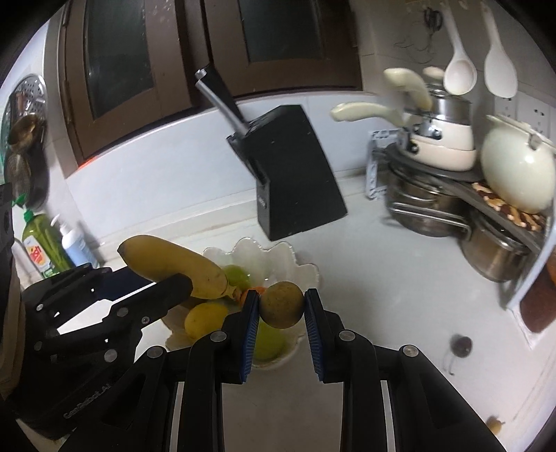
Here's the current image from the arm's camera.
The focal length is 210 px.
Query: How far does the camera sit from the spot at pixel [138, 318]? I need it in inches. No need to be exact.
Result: 3 in.
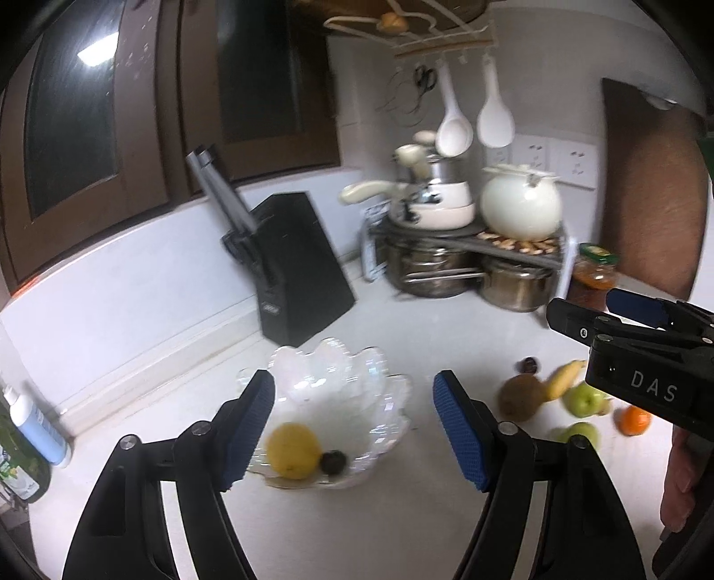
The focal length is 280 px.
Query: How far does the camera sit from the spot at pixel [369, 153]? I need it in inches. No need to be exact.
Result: 22 in.
